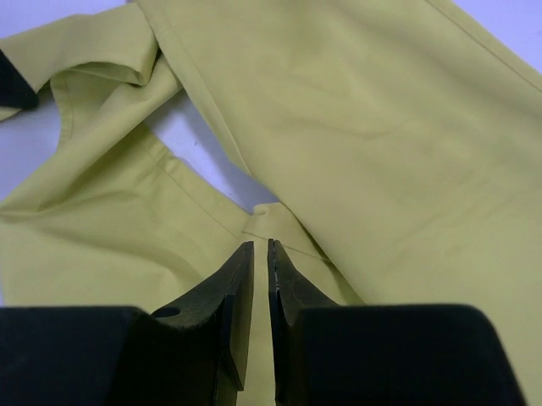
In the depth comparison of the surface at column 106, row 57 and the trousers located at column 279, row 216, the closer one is the trousers located at column 279, row 216.
